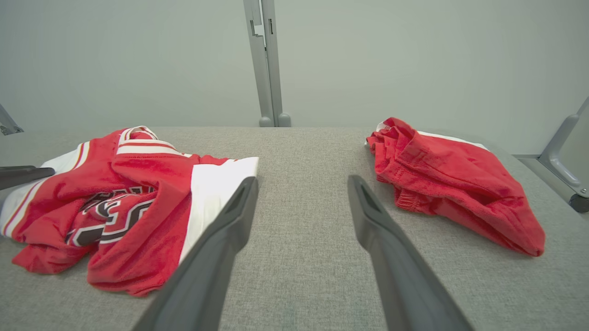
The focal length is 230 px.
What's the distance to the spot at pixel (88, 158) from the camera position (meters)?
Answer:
0.262
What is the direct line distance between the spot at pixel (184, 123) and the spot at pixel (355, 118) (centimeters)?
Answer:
54.3
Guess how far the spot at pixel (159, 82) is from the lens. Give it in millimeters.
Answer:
651
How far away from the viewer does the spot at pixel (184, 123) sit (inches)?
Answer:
28.6
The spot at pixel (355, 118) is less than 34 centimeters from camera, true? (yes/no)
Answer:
no
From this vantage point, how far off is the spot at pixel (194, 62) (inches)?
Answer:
24.0
